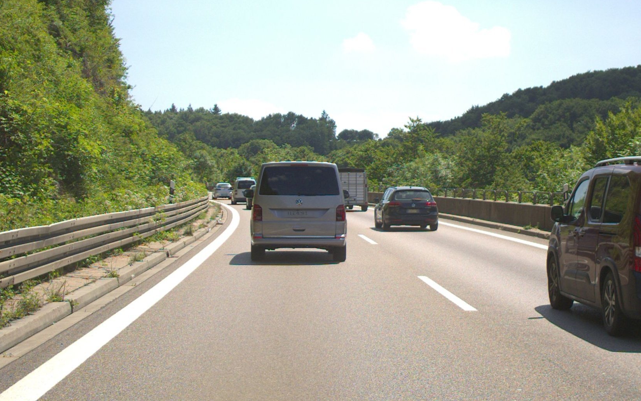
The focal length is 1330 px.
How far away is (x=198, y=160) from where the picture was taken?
75549 millimetres

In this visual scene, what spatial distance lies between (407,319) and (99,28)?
2303 inches

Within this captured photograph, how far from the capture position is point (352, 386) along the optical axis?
9990mm

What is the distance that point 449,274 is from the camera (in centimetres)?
2224

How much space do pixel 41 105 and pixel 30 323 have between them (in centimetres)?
1693

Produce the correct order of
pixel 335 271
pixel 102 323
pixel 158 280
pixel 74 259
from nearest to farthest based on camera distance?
pixel 102 323, pixel 74 259, pixel 158 280, pixel 335 271

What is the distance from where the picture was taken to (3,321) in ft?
38.9

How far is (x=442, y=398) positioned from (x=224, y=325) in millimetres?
5048

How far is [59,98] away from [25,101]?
11.2ft

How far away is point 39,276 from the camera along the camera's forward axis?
53.8ft

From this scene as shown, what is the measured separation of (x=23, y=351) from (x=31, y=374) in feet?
5.00

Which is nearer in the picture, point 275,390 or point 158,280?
point 275,390

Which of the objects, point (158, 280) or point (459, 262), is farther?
point (459, 262)

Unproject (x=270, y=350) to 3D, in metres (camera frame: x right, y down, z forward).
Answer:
(-0.46, 1.36, 12.19)

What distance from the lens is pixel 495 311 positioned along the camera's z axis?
16.1 metres

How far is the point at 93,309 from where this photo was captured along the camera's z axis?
15.9 metres

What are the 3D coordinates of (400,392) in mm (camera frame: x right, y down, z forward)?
(589, 1399, 9787)

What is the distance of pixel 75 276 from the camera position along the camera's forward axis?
18791 mm

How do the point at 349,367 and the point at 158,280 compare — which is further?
the point at 158,280

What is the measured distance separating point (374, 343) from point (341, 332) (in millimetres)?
995

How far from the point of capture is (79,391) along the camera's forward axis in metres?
9.67

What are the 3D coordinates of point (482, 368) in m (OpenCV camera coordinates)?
(1.35, 1.39, 11.06)

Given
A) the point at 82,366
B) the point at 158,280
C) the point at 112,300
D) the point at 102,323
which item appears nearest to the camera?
the point at 82,366
